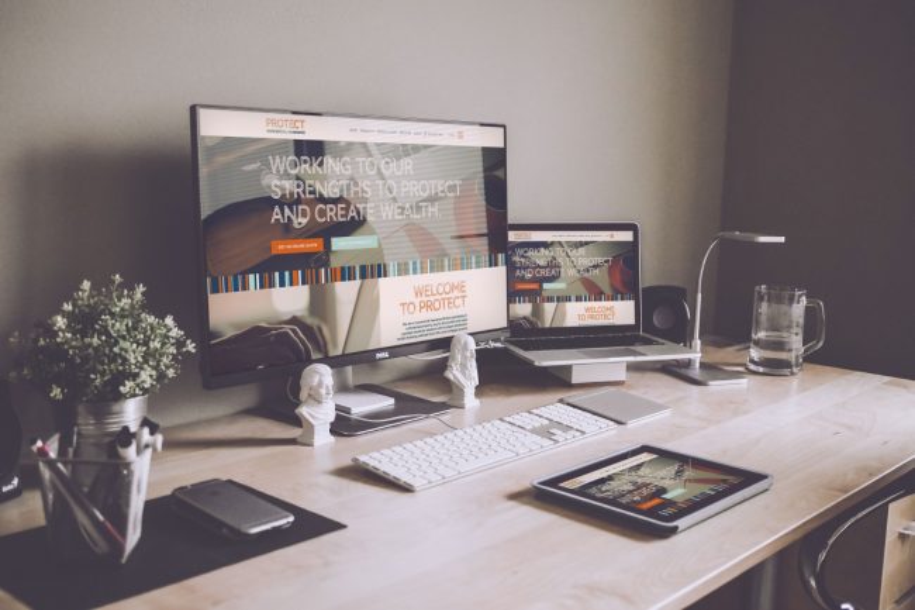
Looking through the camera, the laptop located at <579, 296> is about 2.3 meters away.
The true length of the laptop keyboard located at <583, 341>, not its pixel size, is 0.3 meters.
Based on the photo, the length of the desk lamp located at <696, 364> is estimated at 0.3 meters.
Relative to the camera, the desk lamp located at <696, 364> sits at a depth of 2.3 meters.
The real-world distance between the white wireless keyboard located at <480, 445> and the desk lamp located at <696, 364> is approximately 0.6 meters.
